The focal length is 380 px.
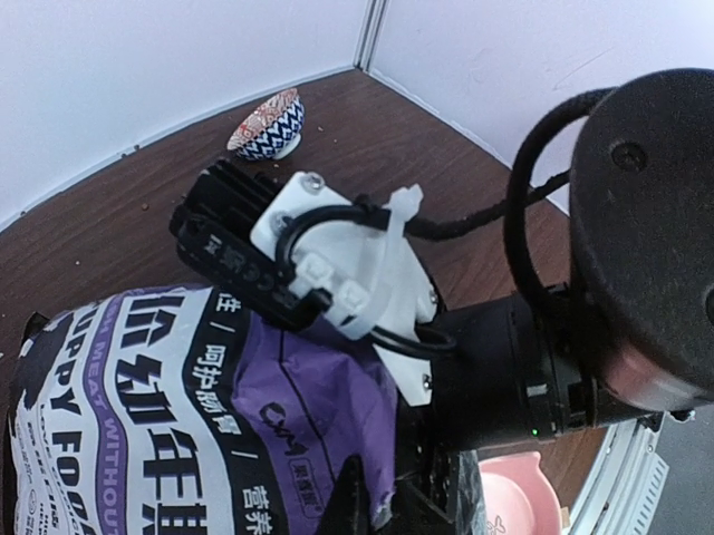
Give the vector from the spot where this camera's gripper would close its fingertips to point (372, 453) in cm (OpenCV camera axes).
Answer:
(0.0, -1.3, -1.2)

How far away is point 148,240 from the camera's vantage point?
37.5cm

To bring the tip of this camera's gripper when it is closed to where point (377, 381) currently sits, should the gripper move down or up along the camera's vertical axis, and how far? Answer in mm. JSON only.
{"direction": "up", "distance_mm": 25}

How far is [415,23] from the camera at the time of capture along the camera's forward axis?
60.5 cm

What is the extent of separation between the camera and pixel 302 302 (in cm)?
10.2

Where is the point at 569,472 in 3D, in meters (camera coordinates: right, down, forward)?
(0.218, 0.208, 0.327)

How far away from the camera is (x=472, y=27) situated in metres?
0.541

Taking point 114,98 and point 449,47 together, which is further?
point 449,47

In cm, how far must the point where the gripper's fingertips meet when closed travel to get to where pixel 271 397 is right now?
3.7

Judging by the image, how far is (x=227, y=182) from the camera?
0.100 m

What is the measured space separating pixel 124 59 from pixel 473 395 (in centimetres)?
53.9

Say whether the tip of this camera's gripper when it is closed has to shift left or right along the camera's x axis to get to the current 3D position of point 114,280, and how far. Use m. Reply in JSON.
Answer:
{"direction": "left", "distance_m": 0.269}

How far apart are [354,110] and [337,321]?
58.2 cm

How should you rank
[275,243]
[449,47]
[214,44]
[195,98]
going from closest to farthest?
[275,243] < [214,44] < [195,98] < [449,47]

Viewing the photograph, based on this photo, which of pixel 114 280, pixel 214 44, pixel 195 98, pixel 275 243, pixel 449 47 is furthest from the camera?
pixel 449 47

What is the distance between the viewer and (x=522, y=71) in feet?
1.750

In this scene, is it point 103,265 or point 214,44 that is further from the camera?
point 214,44

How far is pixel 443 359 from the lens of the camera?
12.1cm

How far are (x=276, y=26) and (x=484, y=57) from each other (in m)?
0.362

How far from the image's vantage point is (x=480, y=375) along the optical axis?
0.374 feet

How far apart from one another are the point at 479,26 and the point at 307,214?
0.644m

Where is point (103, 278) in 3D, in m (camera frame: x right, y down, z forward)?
(-0.283, -0.001, 0.336)

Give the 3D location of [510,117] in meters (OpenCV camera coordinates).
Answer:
(0.258, -0.289, 0.600)

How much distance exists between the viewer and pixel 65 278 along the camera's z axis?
32.4cm

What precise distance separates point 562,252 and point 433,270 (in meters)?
0.232

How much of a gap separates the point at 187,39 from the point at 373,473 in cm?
57.0
